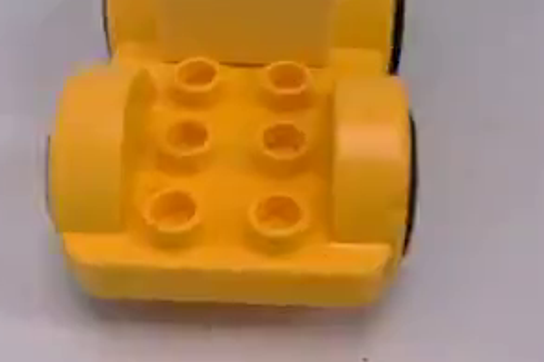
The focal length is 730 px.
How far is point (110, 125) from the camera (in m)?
0.111
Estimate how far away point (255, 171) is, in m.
0.118
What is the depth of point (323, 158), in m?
0.118
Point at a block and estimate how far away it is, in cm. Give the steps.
Pixel: (210, 182)
Edges: (48, 173), (410, 186)
Size in the image = √((410 − 48)² + (186 − 173)²) = 362 px
True size ≈ 5.5 cm
Depth = focal length × true size ÷ size in the image = 730 × 5.5 ÷ 362 = 11.1 cm
